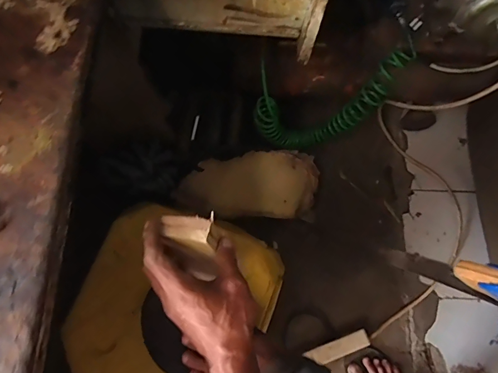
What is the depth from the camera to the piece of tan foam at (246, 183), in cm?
96.7
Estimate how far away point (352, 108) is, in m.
0.934
